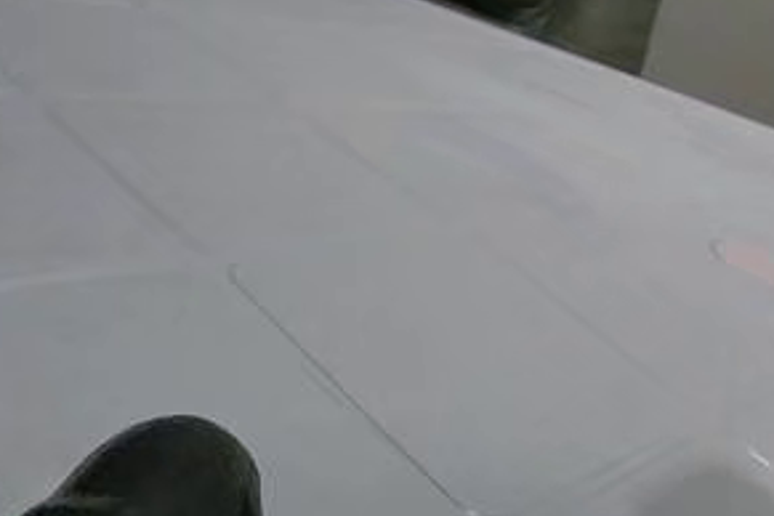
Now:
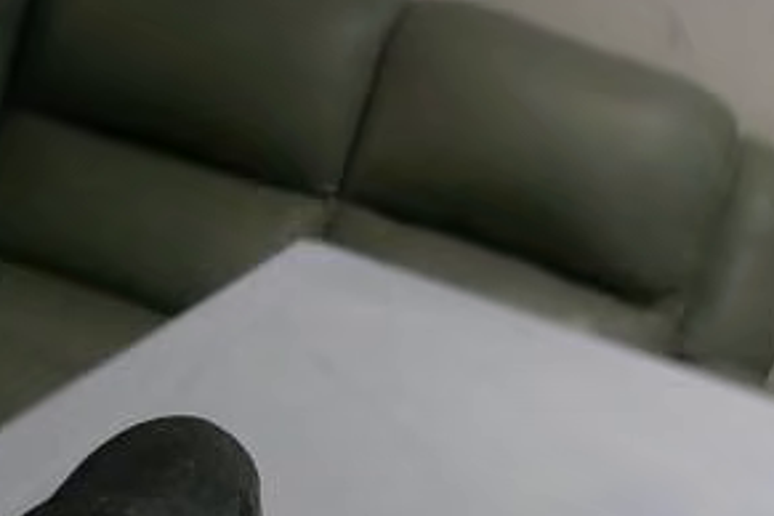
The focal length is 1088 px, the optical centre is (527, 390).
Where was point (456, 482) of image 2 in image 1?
[264, 89]
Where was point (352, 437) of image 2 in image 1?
[149, 43]
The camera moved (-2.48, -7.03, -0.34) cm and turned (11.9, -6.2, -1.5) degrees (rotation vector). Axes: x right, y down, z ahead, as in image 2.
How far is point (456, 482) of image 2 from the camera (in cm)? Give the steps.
In image 1: (264, 89)
Lens distortion: small
Without the rotation = (264, 89) rotated by (-11.9, 6.2, 1.5) degrees = (398, 321)
Parallax in y = 321 - 482 = -161 px
Pixels from centre = 321 - 390 = -69 px
Depth = (focal length * move down - pixels from centre * move ahead) / parallax = (1088 * (-7.03) - (-69) * (-0.34)) / (-161) = (-7648.64 - 23.46) / (-161) = -7672.1 / (-161) = 47.7 cm
